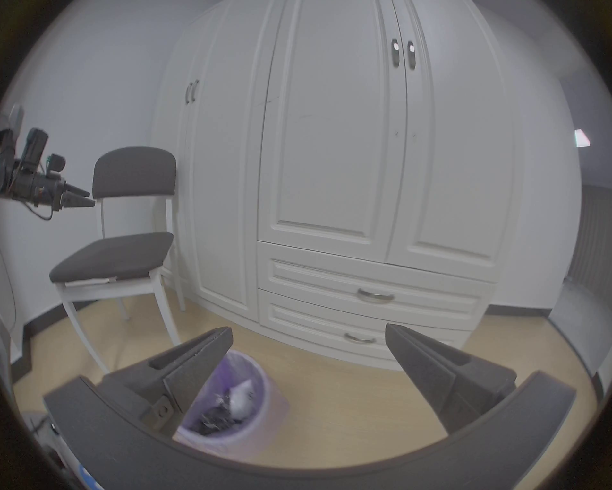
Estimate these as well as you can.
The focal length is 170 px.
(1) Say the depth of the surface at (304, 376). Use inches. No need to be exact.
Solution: Estimated at 20 in.
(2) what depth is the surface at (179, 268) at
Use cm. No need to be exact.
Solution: 75 cm or so.
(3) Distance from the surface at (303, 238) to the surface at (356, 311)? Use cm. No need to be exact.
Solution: 28 cm
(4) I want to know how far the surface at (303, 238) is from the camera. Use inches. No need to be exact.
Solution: Approximately 19 in.
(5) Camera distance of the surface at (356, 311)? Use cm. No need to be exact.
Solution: Maybe 49 cm.
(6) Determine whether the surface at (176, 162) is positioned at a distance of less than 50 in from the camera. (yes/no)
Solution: yes
